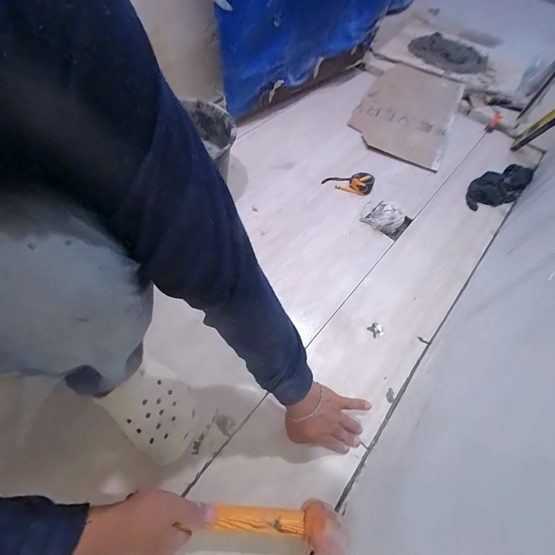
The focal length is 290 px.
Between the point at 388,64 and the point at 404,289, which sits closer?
the point at 404,289

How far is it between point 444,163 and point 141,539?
1.169 metres

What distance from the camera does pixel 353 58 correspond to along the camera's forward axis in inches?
45.80

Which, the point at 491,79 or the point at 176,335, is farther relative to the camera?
the point at 491,79

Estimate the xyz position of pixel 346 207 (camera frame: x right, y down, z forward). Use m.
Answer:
(0.203, -0.207, 0.841)

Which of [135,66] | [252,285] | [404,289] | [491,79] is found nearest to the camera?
[135,66]

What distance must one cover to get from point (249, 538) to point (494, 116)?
4.972 feet

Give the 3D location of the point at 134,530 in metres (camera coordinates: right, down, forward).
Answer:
(-0.172, 0.305, 0.344)

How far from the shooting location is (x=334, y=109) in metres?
1.100

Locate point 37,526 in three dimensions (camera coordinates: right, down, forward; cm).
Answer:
(-23.6, 24.4, 28.0)

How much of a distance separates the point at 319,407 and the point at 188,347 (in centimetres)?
26.5

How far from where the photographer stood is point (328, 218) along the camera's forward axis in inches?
32.19

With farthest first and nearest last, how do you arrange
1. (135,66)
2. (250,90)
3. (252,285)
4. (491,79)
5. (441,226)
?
(491,79)
(250,90)
(441,226)
(252,285)
(135,66)

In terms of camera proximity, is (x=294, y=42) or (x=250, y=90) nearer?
(x=294, y=42)

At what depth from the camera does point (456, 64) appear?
1.379 m

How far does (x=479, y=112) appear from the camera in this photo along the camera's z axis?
1134 mm

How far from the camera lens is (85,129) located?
0.636 feet

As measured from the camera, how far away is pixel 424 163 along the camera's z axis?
96.0 cm

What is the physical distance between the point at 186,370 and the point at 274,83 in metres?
0.977

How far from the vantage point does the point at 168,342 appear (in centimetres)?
53.4

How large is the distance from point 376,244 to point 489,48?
177.2 centimetres

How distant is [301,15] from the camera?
769 millimetres

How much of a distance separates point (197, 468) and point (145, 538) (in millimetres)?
139
